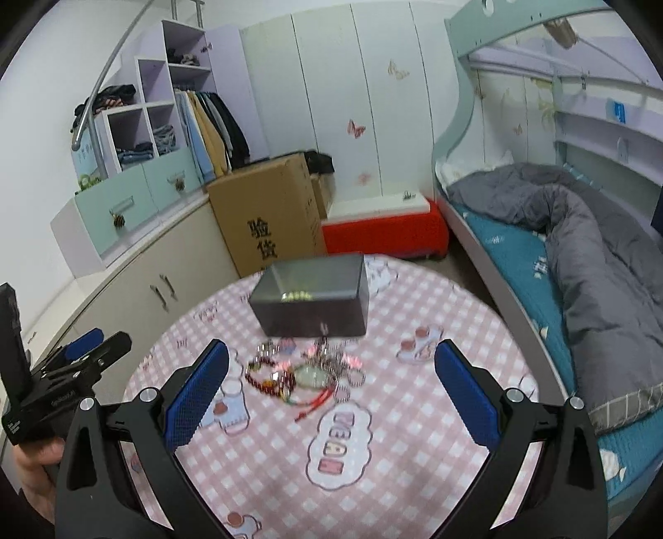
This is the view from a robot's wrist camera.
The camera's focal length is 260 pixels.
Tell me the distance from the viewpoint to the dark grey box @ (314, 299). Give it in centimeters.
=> 29.0 centimeters.
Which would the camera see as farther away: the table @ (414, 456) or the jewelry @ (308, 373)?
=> The jewelry.
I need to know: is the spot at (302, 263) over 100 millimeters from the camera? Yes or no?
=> Yes.
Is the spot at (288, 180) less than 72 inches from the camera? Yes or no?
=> Yes.
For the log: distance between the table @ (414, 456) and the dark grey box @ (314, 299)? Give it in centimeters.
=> 19.9 centimeters.
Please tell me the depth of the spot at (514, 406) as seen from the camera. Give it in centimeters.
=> 5.5 centimeters.
